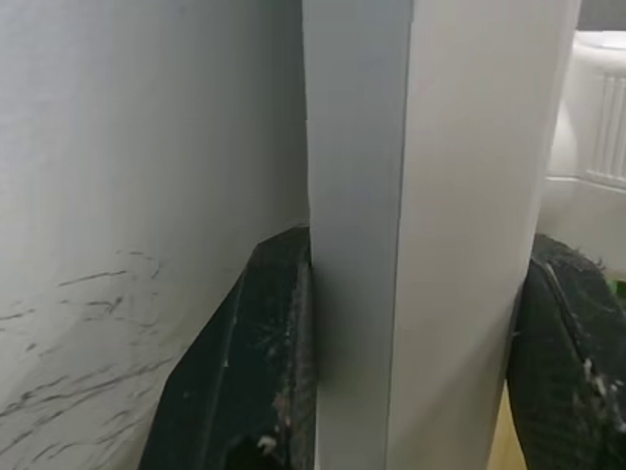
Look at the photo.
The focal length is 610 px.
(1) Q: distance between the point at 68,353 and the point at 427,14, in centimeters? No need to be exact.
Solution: about 7 centimeters
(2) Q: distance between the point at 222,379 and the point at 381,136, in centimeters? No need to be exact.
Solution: about 3 centimeters
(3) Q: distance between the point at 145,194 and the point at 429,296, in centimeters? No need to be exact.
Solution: about 5 centimeters
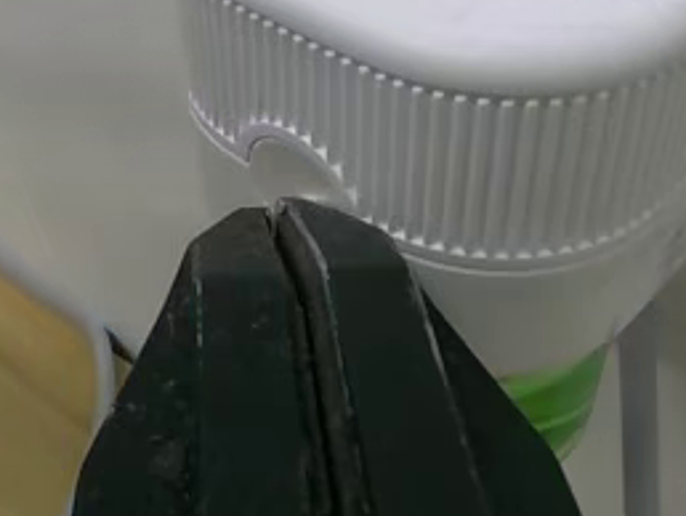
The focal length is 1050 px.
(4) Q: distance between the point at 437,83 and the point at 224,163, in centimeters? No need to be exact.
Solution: about 4 centimeters
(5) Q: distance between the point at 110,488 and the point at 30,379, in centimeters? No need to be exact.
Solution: about 37 centimeters
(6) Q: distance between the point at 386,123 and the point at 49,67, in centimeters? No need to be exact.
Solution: about 27 centimeters
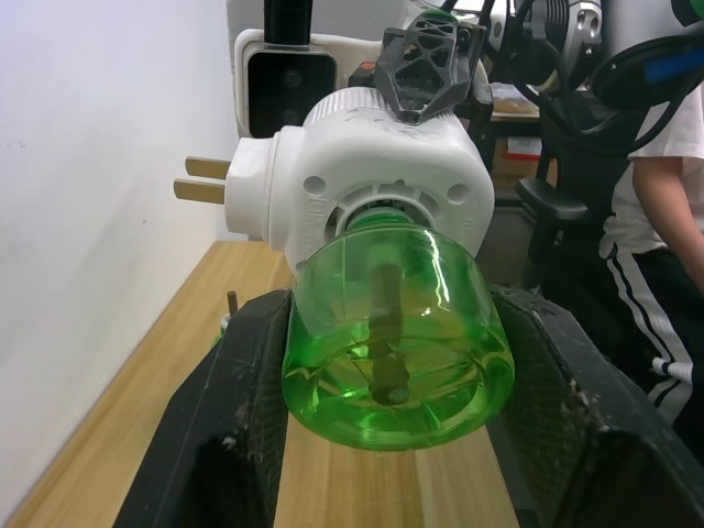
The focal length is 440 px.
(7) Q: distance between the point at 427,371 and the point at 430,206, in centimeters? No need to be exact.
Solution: about 5 centimeters
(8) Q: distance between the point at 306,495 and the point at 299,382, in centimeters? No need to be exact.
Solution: about 22 centimeters
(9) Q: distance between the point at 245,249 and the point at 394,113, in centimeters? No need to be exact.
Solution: about 50 centimeters
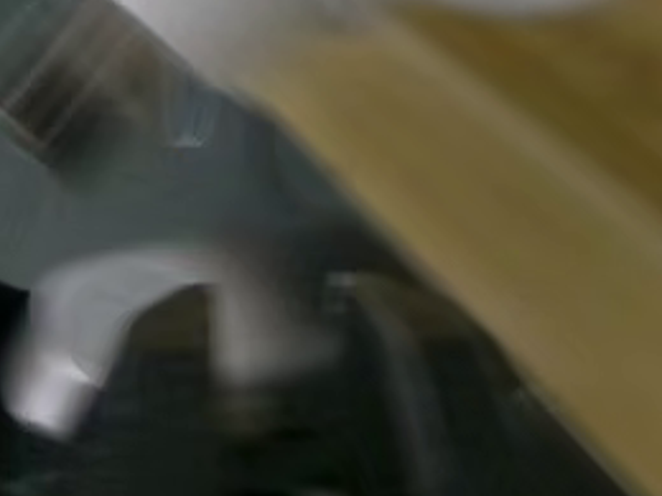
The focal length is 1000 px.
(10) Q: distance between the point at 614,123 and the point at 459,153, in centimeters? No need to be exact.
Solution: about 5 centimeters
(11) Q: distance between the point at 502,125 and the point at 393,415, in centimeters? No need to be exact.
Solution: about 25 centimeters
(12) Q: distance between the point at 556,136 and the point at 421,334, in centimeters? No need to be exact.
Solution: about 22 centimeters
